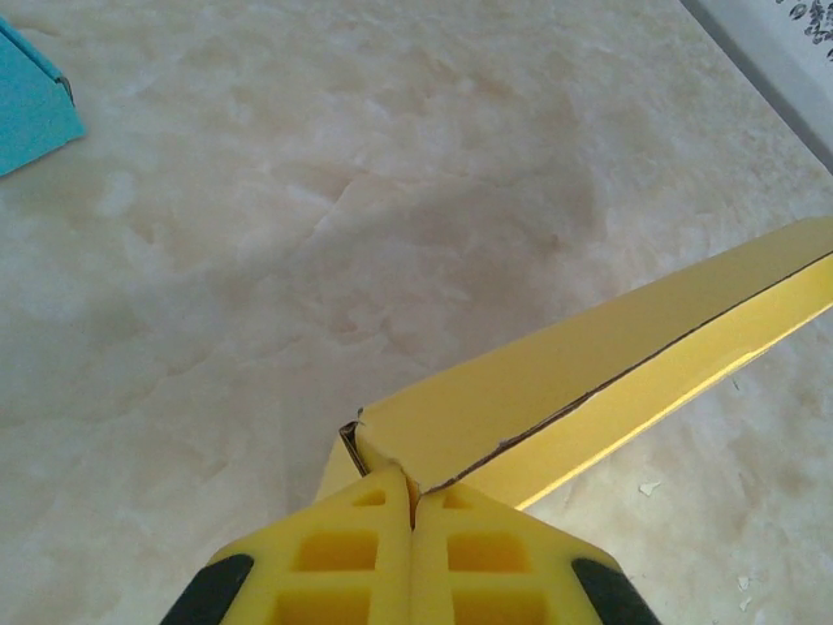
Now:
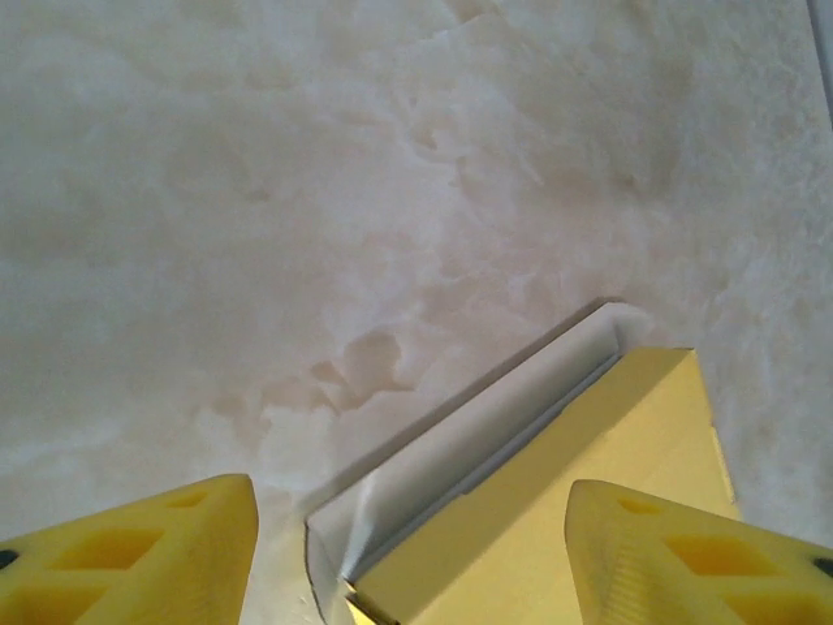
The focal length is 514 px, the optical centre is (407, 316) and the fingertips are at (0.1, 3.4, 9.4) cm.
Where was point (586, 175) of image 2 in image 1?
[509, 263]
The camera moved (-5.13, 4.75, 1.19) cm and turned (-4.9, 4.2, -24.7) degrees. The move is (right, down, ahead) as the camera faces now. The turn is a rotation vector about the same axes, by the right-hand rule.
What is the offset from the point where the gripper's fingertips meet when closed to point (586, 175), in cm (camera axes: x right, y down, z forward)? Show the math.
In image 1: (509, 263)
Lens distortion: small
Corrected for the turn = (509, 263) rotated by (4.9, -4.2, 24.7) degrees = (494, 260)
Disparity in x = 494 - 586 = -92 px
Pixels from centre = 494 - 407 = 87 px
Depth = (focal length * move right - pixels from centre * move ahead) / disparity = (514 * (-5.13) - 87 * 1.19) / (-92) = (-2636.82 - 103.53) / (-92) = -2740.35 / (-92) = 29.8 cm
Right of the camera = (x - centre x) * depth / focal length = (586 - 407) * 29.8 / 514 = 10.4 cm
Down from the camera = (y - centre y) * depth / focal length = (175 - 316) * 29.8 / 514 = -8.2 cm
From the fingertips = (right, down, depth) - fingertips = (10.4, -8.2, 29.8) - (0.1, 3.4, 9.4) = (10.3, -11.6, 20.4) cm
If I closed now, would that point be between the fingertips? no
